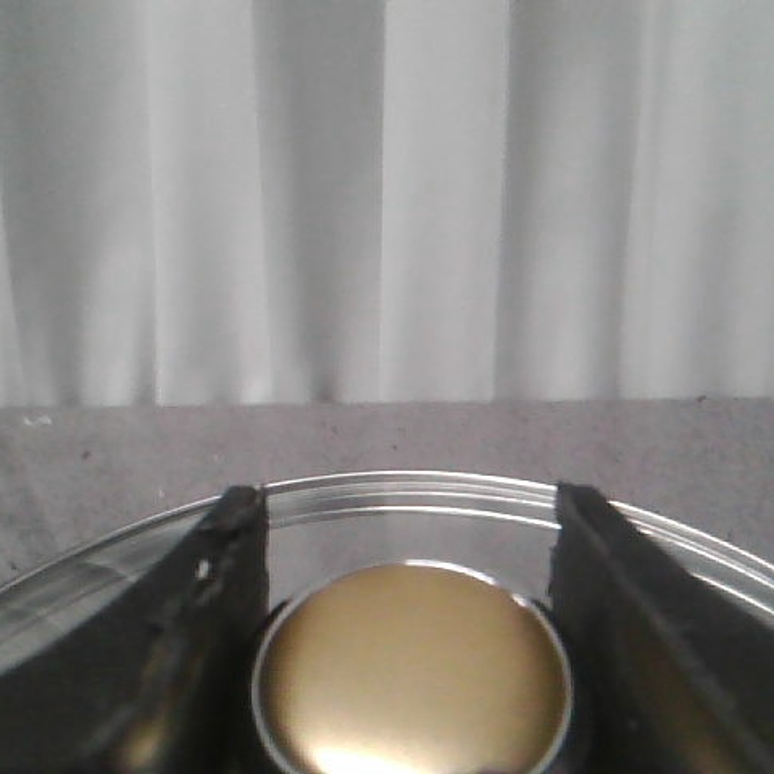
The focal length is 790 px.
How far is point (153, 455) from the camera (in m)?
0.563
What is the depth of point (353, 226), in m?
0.590
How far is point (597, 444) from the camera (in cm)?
53.7
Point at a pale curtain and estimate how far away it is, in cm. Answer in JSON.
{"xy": [426, 195], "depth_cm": 56.5}
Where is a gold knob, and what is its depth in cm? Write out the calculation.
Position in the image: (410, 669)
Edges: (253, 666), (570, 666)
Span in the image = 570 − 253 = 317 px
True span ≈ 3.5 cm
Depth = focal length × true span ÷ span in the image = 790 × 3.5 ÷ 317 = 8.7 cm
